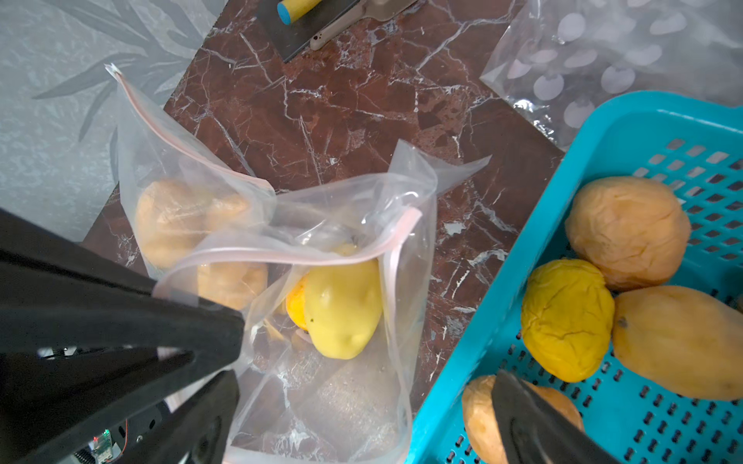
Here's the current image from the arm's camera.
Input: Give the distance from the end effector fingertips to the yellow wrinkled potato near x=168, y=215. (Unit: cm) Just the number.
Output: 26.3
